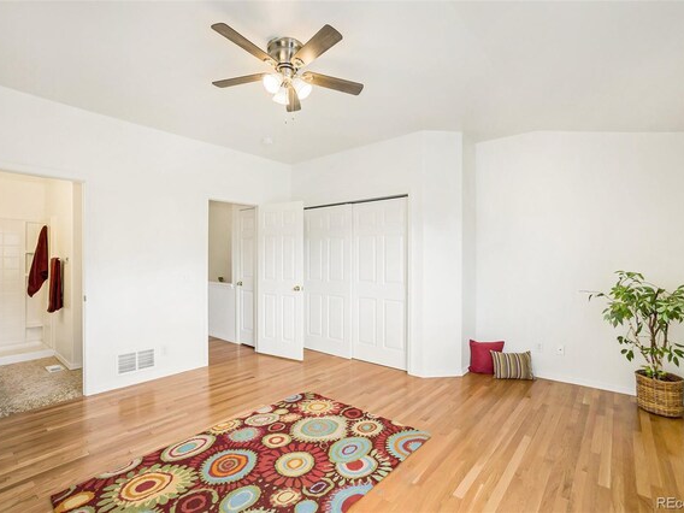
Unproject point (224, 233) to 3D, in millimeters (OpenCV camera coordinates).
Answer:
(-1992, -400, 5847)

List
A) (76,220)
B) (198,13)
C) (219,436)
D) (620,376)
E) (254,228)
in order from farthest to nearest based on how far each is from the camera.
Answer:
(254,228) → (76,220) → (620,376) → (219,436) → (198,13)

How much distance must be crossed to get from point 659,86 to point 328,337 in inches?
164

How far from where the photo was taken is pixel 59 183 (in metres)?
4.54

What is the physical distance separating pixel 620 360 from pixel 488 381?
1.27m

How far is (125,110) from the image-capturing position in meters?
3.27

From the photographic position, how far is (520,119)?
3.35 m

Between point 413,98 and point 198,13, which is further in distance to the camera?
point 413,98

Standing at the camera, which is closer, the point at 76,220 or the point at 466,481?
the point at 466,481

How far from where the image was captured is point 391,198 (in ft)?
13.6

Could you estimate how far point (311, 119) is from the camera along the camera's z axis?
3.48 metres

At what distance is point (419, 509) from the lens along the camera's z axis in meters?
1.78

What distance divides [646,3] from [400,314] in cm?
318

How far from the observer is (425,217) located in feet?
12.4

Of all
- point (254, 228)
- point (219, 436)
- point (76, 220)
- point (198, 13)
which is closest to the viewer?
point (198, 13)

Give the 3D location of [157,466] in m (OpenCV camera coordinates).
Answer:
(-1.16, 1.32, 2.17)

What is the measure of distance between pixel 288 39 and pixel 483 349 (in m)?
3.54

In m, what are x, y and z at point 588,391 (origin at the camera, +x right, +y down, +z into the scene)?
(2.44, 1.34, 3.31)

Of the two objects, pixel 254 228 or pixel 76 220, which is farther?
pixel 254 228

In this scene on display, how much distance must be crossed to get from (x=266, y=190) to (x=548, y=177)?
353 cm

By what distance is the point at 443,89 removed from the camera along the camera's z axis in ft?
9.12

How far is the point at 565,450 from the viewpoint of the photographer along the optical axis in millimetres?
2294

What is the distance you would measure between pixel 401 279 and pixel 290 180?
93.3 inches
